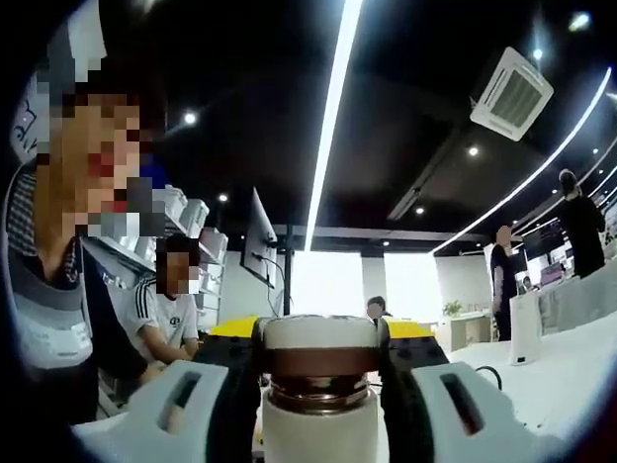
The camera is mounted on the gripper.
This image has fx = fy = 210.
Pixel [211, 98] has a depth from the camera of 1.8 metres.
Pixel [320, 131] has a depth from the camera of 2.2 metres.
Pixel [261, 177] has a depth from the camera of 2.9 metres.
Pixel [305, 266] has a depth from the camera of 4.6 metres.
